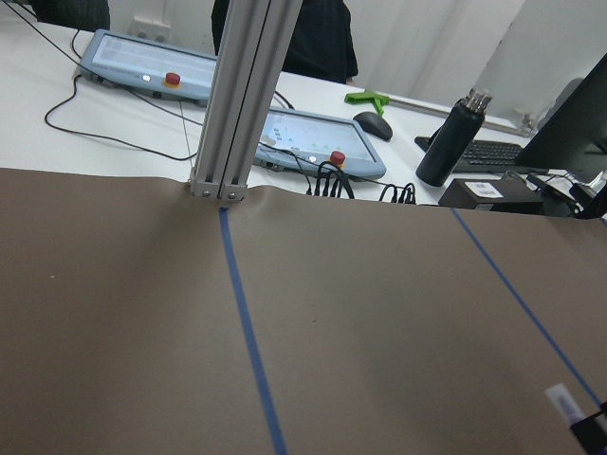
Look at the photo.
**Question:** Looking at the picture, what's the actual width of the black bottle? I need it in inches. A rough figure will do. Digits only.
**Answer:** 3

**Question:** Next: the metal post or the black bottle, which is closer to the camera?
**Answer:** metal post

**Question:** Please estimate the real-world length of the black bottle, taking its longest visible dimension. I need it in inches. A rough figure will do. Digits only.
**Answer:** 9

